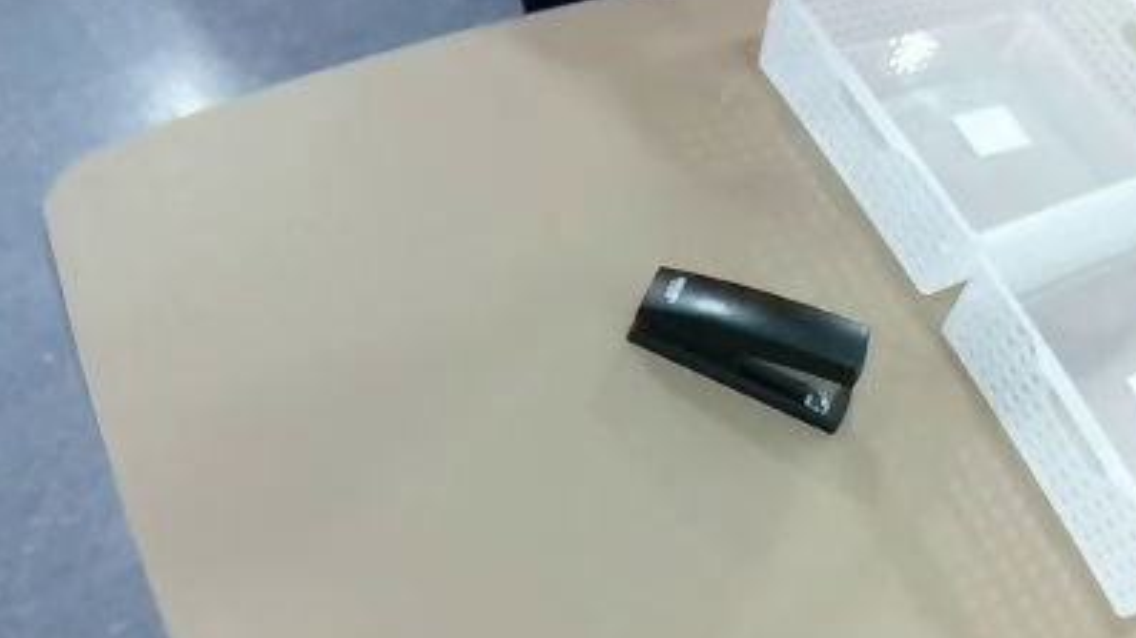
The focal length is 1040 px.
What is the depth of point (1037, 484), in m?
0.546
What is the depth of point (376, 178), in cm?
55.0
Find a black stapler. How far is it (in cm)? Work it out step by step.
Position in the image: (791, 356)
Endpoints: (650, 289), (853, 382)
Apparent span = √((853 - 650)² + (382 - 289)²) = 223 px
Physical span ≈ 10.9 cm
Depth = focal length × physical span / apparent span = 1040 × 10.9 / 223 = 50.8 cm
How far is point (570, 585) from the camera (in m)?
0.478
